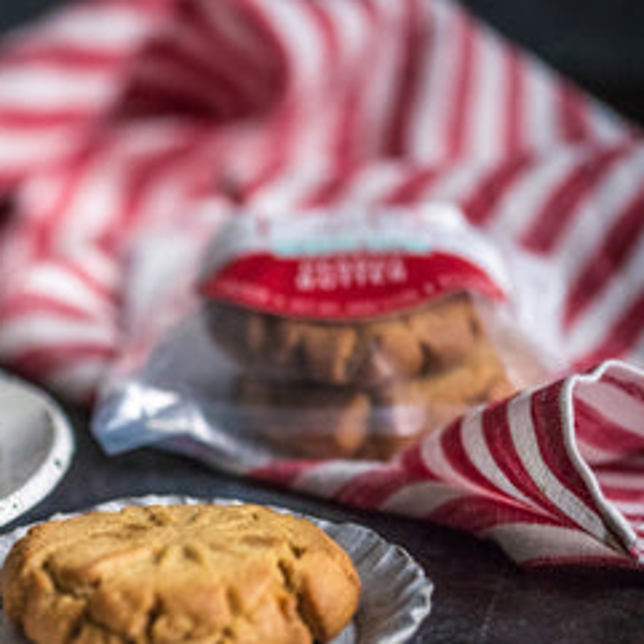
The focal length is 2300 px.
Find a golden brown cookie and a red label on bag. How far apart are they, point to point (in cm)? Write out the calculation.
Golden brown cookie: pixel (180, 589), depth: about 44.4 cm
Red label on bag: pixel (348, 265), depth: about 59.6 cm
Gap across the image: about 8.8 cm
Depth gap = 59.6 - 44.4 = 15.2 cm
Distance = sqrt(gap across the image^2 + depth gap^2) = sqrt(8.8^2 + 15.2^2) = 17.6 cm
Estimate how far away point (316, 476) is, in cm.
56.0
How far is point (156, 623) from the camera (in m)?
0.443
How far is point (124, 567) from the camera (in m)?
0.452
